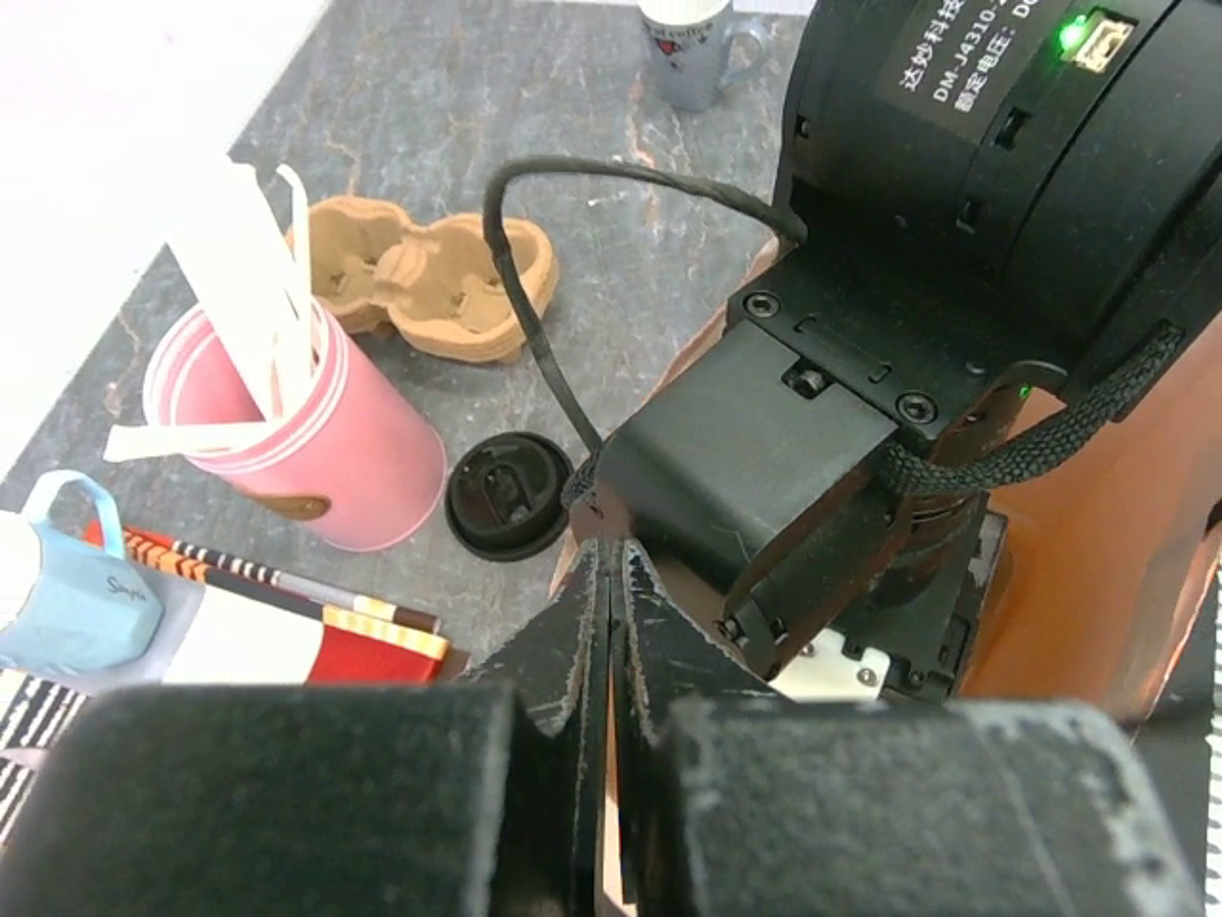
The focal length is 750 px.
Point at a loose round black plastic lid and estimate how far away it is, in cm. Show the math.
Position in the image: (506, 499)
Opposite edges: (500, 562), (513, 433)
Size in the image = sqrt((513 - 500)^2 + (562 - 433)^2) = 130 px
True size ≈ 8.5 cm
Depth = focal length * true size / size in the image = 750 * 8.5 / 130 = 49.0 cm
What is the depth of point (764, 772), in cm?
3.2
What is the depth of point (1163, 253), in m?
0.111
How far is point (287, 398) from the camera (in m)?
0.421
